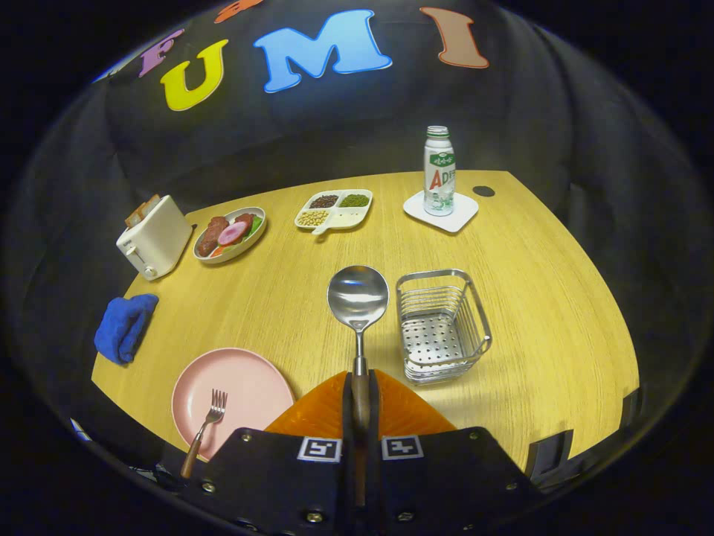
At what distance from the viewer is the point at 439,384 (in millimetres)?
207

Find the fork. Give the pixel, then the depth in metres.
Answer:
(204, 428), 0.182 metres

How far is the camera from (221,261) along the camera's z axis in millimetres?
435

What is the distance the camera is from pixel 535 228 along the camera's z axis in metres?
0.368

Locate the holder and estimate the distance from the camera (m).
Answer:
(442, 324), 0.253 m

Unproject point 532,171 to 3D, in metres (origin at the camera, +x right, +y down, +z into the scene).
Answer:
(0.515, -0.337, 0.531)

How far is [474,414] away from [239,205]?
824 mm

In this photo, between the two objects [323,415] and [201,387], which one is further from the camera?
[201,387]

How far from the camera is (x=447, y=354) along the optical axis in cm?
22.6

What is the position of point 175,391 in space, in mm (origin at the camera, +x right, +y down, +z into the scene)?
(-241, 182, 212)

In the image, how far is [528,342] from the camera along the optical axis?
0.700 ft

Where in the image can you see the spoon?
[358, 297]

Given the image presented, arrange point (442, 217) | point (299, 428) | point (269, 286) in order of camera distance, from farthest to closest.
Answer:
point (442, 217) > point (269, 286) > point (299, 428)

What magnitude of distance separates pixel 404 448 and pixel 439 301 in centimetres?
20.9

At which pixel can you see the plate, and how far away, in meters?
[252, 380], 0.241 meters

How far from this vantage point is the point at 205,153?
1.965 ft

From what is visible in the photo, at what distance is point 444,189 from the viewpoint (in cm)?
38.4

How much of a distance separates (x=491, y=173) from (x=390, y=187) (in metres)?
0.303

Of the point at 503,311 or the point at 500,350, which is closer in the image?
the point at 500,350

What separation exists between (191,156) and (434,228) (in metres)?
0.806

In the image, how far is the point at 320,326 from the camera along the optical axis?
11.64 inches
